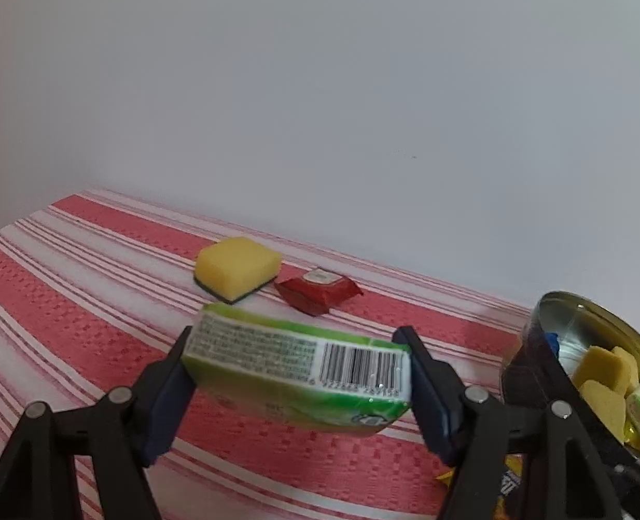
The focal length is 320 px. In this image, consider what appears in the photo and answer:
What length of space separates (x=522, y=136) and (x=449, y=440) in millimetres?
411

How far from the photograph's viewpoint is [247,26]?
0.329m

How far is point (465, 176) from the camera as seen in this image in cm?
38.1

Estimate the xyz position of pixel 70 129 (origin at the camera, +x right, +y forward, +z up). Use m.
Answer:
(-0.474, 0.433, 0.243)

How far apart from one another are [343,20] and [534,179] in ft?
1.075

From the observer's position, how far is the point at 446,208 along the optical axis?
407mm

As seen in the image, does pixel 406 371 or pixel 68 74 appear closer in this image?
pixel 406 371

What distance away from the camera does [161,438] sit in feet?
0.222

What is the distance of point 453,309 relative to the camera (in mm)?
380

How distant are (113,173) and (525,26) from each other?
0.675 m

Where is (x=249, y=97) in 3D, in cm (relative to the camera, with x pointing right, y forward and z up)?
(-9.2, 37.8, 21.5)

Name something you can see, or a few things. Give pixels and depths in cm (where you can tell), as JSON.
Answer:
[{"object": "red-and-white striped tablecloth", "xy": [48, 310], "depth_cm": 21.8}, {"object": "yellow sponge", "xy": [237, 267]}, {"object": "green tissue pack", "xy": [302, 375], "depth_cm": 8.6}, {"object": "red packet", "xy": [319, 290], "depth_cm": 30.0}]

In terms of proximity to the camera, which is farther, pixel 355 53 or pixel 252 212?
pixel 252 212

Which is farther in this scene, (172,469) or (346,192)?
(346,192)

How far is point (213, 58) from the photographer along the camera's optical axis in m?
0.356

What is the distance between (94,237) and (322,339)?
0.376m

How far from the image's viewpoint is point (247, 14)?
12.60 inches

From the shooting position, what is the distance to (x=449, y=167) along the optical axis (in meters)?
0.380
